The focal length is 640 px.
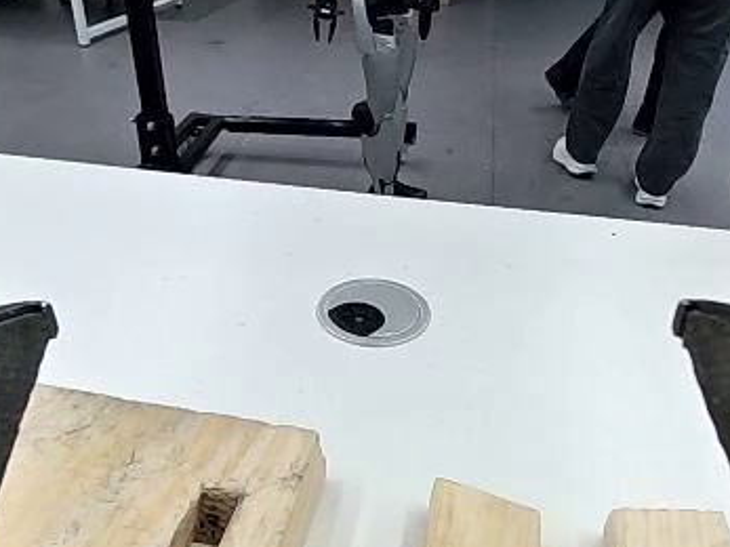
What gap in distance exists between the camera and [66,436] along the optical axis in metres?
0.222

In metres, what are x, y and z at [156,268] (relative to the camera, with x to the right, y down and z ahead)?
(-0.117, -0.003, 0.361)

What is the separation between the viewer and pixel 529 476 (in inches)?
9.67

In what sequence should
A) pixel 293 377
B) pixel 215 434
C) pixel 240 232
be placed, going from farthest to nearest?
pixel 240 232
pixel 293 377
pixel 215 434

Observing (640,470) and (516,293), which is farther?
(516,293)

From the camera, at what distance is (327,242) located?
1.270 feet

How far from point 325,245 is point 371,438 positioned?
0.153 meters

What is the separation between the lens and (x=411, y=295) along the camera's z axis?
0.343 meters

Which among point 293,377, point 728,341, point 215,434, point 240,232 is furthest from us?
point 240,232

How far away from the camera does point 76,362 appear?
294mm

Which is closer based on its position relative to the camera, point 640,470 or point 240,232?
point 640,470

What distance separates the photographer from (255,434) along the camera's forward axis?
0.225 metres

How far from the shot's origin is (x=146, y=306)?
0.331 m

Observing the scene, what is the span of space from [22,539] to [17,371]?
0.430 feet

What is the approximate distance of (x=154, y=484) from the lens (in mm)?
206

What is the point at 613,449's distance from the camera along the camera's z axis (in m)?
0.258

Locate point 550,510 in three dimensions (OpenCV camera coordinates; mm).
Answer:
(68, 87, 233)

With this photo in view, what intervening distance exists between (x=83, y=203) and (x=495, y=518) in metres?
0.339

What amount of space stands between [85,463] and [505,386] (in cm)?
17.4

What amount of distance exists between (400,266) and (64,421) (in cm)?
19.8

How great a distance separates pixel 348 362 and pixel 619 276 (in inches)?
6.69

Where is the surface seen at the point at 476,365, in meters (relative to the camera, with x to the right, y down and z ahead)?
(0.052, 0.043, 0.298)
